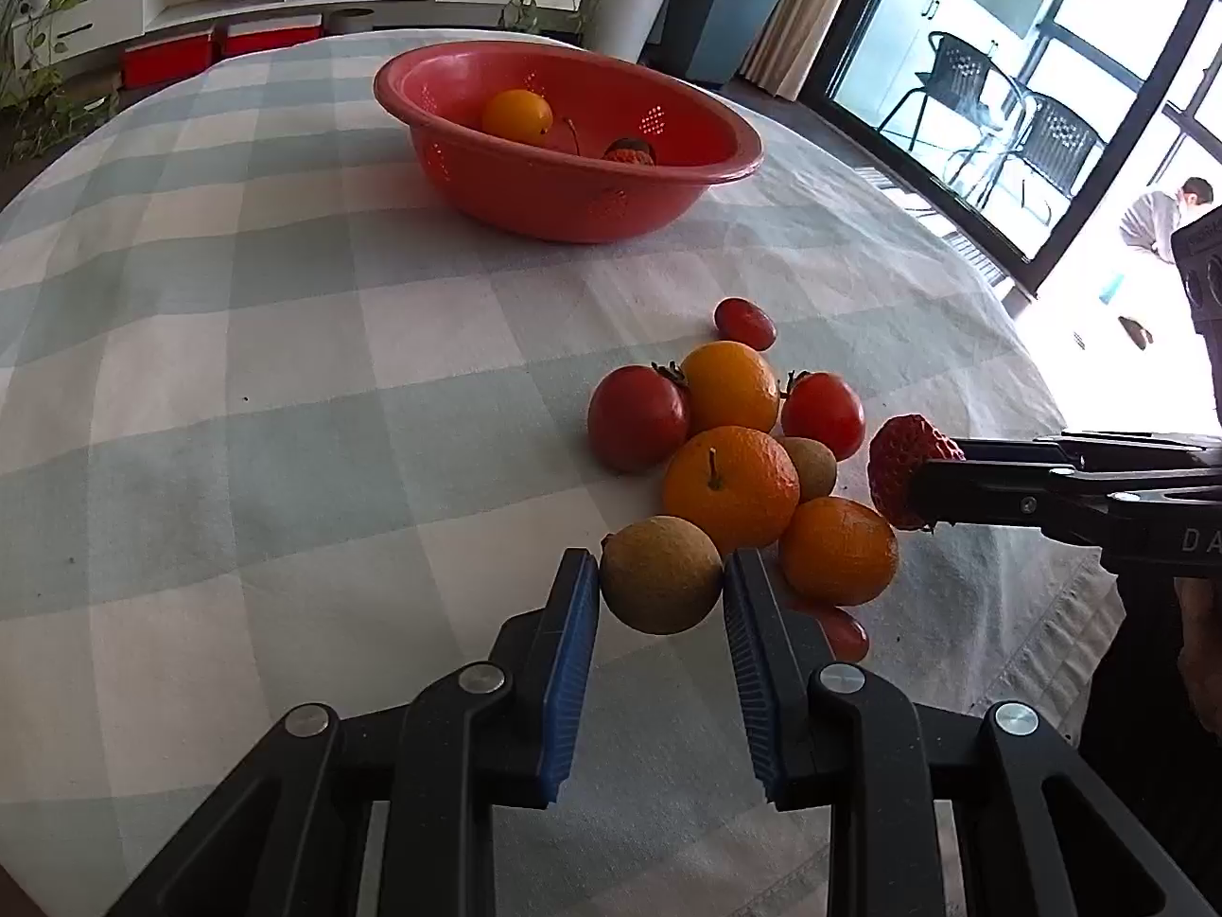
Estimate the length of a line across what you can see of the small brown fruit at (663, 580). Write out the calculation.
Physical size ≈ 2.6 cm
Edge pixels: (643, 520), (680, 631)
Apparent size = √((680 - 643)² + (631 - 520)²) = 117 px
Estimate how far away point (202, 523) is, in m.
0.126
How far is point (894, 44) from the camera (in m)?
2.217
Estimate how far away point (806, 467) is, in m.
0.185
